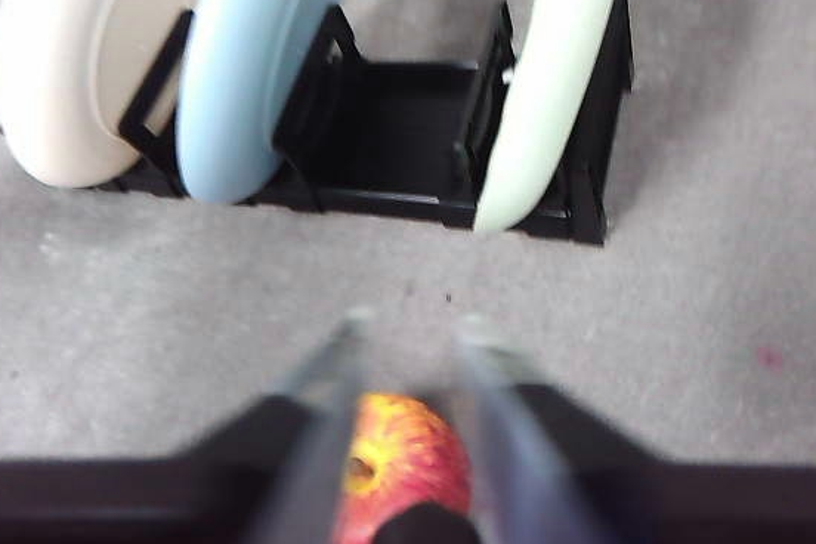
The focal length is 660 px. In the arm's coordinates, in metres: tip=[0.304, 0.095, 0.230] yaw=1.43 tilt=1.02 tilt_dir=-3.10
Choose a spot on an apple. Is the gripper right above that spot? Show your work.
Apple: pixel (408, 460)
Going straight down, the gripper lands at: (543, 529)
Offset right in the picture ≈ -0.046 m
Offset up in the picture ≈ 0.016 m
Picture right, in the arm's axes = (cos(yaw), sin(yaw)) = (cos(1.43), sin(1.43)) = (0.140, 0.990)
Picture up, in the arm's axes = (-sin(yaw), cos(yaw)) = (-0.990, 0.140)
Move = offset right · picture right + offset up · picture up = -0.046 · (0.140, 0.990) + 0.016 · (-0.990, 0.140) = (-0.022, -0.043) m
Target = tip + move = (0.304, 0.095) + (-0.022, -0.043) = (0.282, 0.052) m
Length of the move = √((-0.022)² + (-0.043)²) = 0.048 m
Lined up (within 0.02 m)? 0.048 ≥ 0.02, so no
